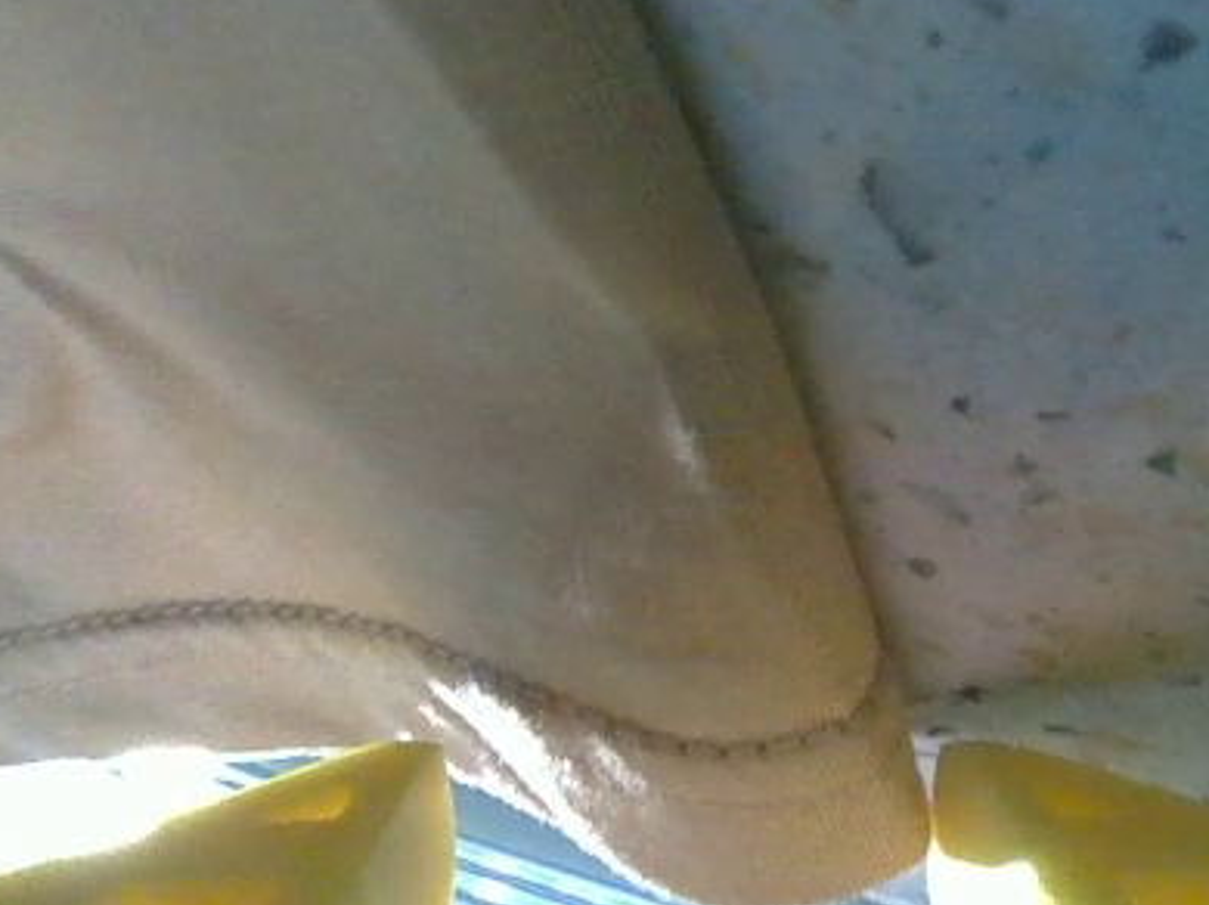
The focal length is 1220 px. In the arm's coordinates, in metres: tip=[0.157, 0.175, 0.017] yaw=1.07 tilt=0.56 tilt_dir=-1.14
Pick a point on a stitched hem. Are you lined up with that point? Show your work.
Stitched hem: pixel (193, 612)
Spot straight below the gripper: (689, 797)
Offset right in the picture ≈ -0.048 m
Offset up in the picture ≈ -0.004 m
Picture right, in the arm's axes = (cos(yaw), sin(yaw)) = (cos(1.07), sin(1.07)) = (0.480, 0.877)
Picture up, in the arm's axes = (-sin(yaw), cos(yaw)) = (-0.877, 0.480)
Move = offset right × picture right + offset up × picture up = -0.048 × (0.480, 0.877) + (-0.004) × (-0.877, 0.480) = (-0.020, -0.044) m
Target = tip + move = (0.157, 0.175) + (-0.020, -0.044) = (0.137, 0.131) m
Distance to move = √((-0.020)² + (-0.044)²) = 0.048 m
Lined up (within 0.02 m)? 0.048 ≥ 0.02, so no
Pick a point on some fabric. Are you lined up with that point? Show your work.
Fabric: pixel (221, 333)
Spot straight below the gripper: (689, 797)
Offset right in the picture ≈ -0.036 m
Offset up in the picture ≈ 0.033 m
Picture right, in the arm's axes = (cos(yaw), sin(yaw)) = (cos(1.07), sin(1.07)) = (0.480, 0.877)
Picture up, in the arm's axes = (-sin(yaw), cos(yaw)) = (-0.877, 0.480)
Move = offset right × picture right + offset up × picture up = -0.036 × (0.480, 0.877) + 0.033 × (-0.877, 0.480) = (-0.046, -0.016) m
Target = tip + move = (0.157, 0.175) + (-0.046, -0.016) = (0.111, 0.159) m
Distance to move = √((-0.046)² + (-0.016)²) = 0.049 m
Lined up (within 0.02 m)? 0.049 ≥ 0.02, so no
